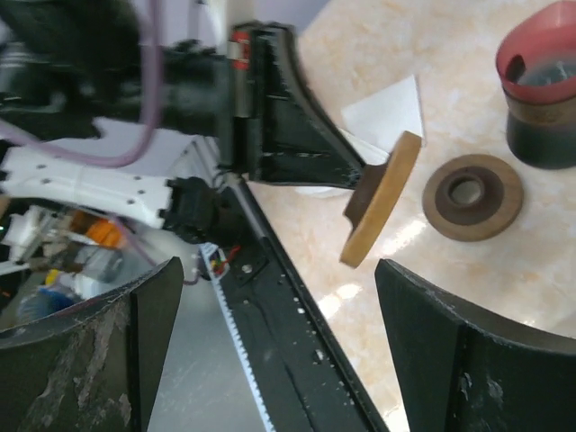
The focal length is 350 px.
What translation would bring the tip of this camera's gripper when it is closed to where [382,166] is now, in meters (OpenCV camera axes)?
(0.062, -0.053, 0.071)

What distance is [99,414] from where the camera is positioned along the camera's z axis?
0.268 feet

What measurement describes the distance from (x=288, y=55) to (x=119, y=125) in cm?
62.0

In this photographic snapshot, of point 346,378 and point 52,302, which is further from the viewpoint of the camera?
point 52,302

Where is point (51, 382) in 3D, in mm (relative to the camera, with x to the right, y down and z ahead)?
(-44, 31, 65)

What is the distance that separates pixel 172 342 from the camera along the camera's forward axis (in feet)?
2.062

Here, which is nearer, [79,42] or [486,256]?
[79,42]

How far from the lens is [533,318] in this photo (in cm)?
32.3

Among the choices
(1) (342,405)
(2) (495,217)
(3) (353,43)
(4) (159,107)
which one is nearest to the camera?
(4) (159,107)

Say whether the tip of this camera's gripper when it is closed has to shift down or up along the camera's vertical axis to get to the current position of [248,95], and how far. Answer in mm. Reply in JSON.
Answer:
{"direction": "up", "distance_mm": 95}

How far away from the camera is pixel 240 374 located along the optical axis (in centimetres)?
50.7

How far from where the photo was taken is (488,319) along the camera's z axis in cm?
8.6

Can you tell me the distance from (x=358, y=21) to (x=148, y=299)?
25.05 inches

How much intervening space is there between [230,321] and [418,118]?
405 mm

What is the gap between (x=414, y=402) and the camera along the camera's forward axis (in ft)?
0.352

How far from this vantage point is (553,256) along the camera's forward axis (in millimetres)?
328

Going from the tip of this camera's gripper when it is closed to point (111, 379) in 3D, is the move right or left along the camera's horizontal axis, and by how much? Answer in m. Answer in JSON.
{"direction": "left", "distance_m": 0.040}

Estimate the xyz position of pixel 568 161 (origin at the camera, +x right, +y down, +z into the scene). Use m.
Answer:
(0.270, -0.055, 0.336)

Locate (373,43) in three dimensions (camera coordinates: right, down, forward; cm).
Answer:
(13.8, -28.2, 56.3)

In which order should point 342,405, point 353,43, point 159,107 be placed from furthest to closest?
point 353,43 > point 342,405 > point 159,107

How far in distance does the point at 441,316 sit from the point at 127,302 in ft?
0.274

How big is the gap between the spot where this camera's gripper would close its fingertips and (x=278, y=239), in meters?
0.405

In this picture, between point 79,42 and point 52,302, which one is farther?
point 52,302

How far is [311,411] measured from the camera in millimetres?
424

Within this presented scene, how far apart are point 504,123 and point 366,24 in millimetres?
312

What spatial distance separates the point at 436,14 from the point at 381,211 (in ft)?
1.471

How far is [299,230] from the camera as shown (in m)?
0.534
